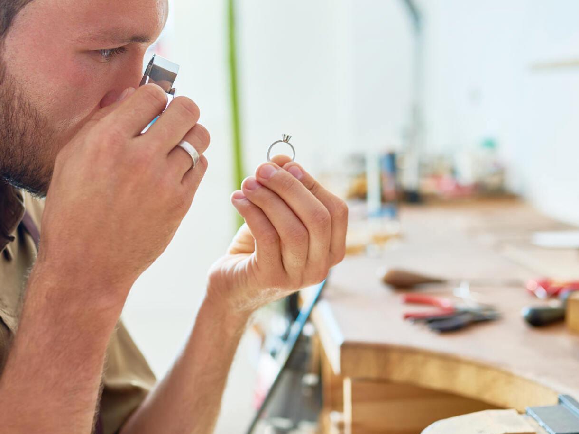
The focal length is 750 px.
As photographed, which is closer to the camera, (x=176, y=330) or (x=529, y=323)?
(x=529, y=323)

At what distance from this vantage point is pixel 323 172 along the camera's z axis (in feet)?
12.1

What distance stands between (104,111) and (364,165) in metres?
2.71

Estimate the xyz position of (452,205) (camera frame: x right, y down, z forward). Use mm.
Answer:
(624, -43, 2932)

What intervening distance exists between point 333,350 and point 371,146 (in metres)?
3.39

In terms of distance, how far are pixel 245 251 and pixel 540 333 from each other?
44 centimetres

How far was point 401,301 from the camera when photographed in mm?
1321

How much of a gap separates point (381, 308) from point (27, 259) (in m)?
0.59

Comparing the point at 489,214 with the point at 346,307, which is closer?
the point at 346,307

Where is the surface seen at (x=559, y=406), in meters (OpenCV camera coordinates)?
(0.29, 0.21, 0.83)

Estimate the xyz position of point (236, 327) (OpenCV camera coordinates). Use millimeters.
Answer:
(-74, 154, 1033)

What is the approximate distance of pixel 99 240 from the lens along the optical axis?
725 millimetres

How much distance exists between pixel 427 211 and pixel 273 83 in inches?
92.6

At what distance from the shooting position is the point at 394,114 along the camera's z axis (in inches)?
176

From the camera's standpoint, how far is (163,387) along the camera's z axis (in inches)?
41.0

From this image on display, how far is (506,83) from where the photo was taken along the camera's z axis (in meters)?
3.49

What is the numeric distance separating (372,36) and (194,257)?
179 cm

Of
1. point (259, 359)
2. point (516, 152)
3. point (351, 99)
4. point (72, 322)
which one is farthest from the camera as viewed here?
point (351, 99)

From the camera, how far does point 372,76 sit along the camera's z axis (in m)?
4.44

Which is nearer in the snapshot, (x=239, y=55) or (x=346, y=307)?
(x=346, y=307)

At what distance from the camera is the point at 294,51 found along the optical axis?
15.9ft

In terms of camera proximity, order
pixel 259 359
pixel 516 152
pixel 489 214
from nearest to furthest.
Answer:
pixel 259 359 < pixel 489 214 < pixel 516 152

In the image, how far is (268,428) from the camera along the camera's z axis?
1.82 m
